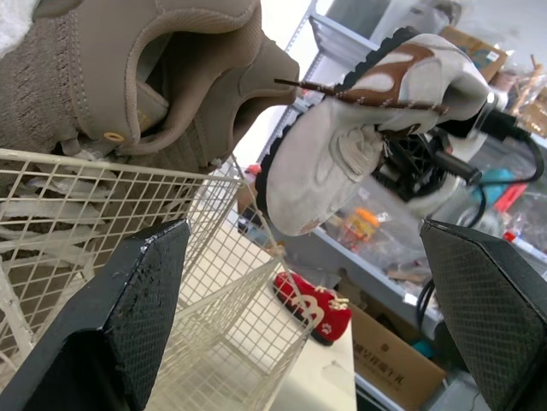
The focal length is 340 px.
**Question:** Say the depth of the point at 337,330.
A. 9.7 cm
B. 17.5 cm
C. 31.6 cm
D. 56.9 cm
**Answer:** D. 56.9 cm

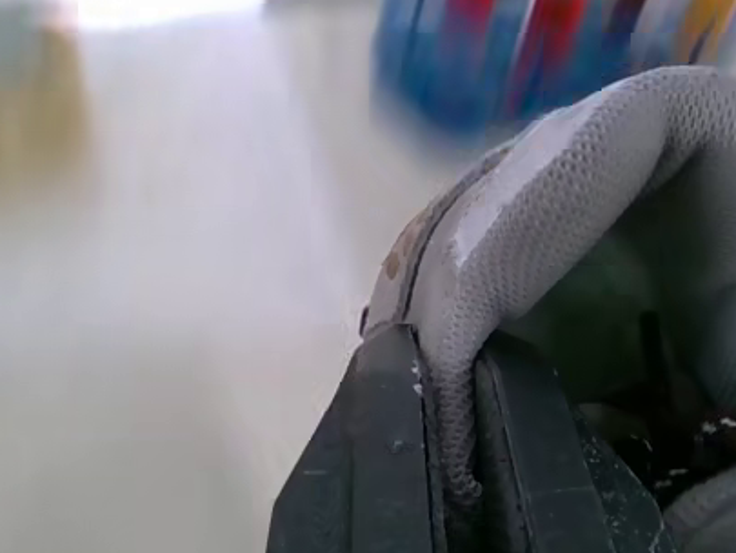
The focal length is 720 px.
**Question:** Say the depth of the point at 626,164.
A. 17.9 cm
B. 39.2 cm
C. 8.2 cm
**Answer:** C. 8.2 cm

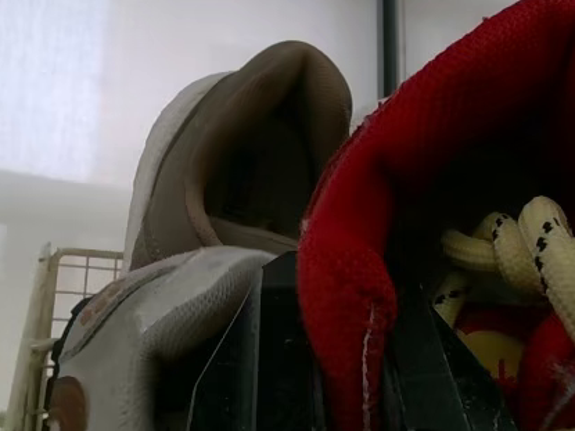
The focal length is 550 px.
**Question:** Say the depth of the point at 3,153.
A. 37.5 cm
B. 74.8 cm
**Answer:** B. 74.8 cm

